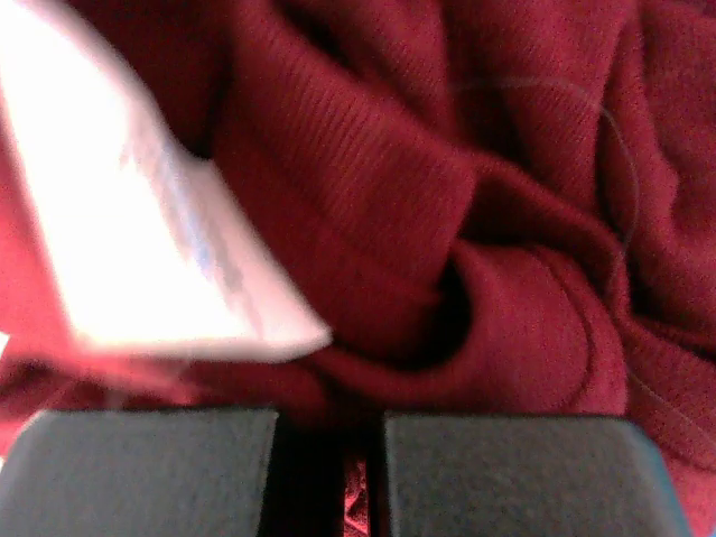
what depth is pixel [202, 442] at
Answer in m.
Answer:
0.032 metres.
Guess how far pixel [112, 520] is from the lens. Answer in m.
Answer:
0.029 metres.
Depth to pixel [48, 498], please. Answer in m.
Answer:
0.030 metres.
